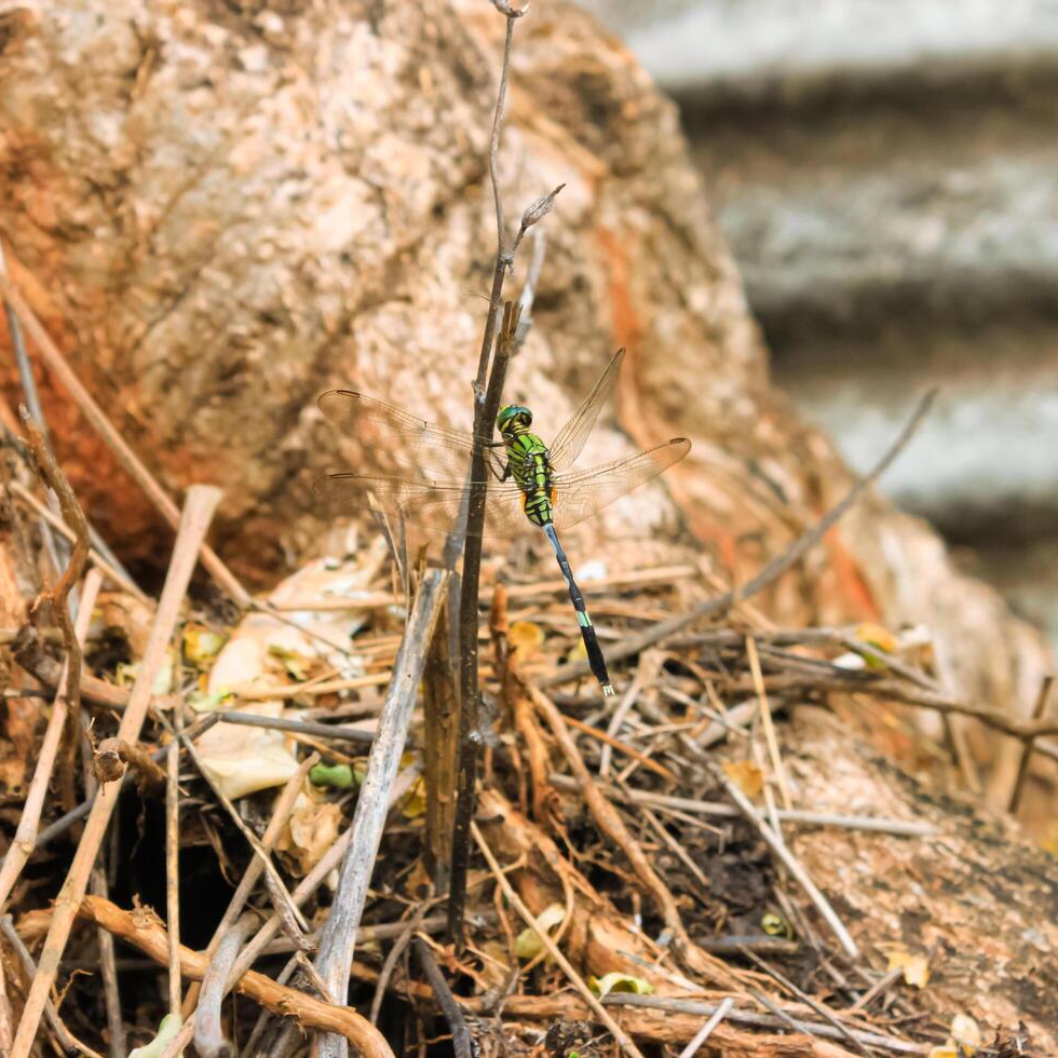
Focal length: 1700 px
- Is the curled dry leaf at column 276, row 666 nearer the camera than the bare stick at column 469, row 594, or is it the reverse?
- The bare stick.
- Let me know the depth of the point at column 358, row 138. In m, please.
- Roughly 0.352 meters.
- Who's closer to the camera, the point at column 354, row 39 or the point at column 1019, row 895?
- The point at column 1019, row 895.
